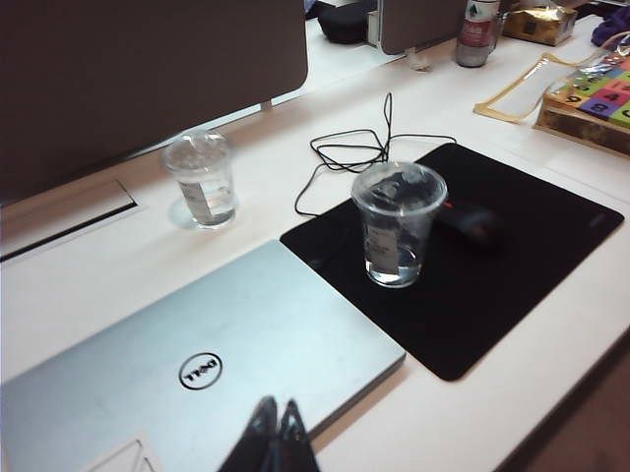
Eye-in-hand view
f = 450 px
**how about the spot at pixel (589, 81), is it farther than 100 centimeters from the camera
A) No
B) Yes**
A

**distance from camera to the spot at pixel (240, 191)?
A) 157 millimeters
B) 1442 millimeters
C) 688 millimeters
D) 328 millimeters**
C

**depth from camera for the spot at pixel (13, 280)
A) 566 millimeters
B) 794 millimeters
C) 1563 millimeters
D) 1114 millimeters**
A

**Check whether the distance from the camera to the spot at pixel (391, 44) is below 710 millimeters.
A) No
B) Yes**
A

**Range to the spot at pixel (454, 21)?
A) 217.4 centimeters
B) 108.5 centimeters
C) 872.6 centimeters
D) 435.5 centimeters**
B

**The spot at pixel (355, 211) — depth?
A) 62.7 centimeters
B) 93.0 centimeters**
A

